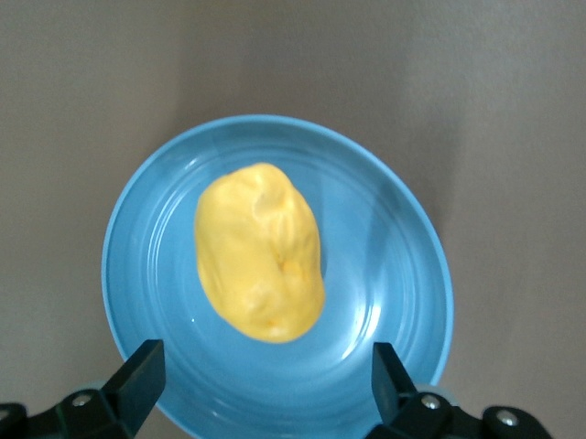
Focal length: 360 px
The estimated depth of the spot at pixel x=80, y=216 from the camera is 23.9 centimeters.
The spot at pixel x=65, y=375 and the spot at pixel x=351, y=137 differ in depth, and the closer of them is the spot at pixel x=351, y=137.
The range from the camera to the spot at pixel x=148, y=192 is 20.5 centimeters.
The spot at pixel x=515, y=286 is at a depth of 18.0 centimeters.
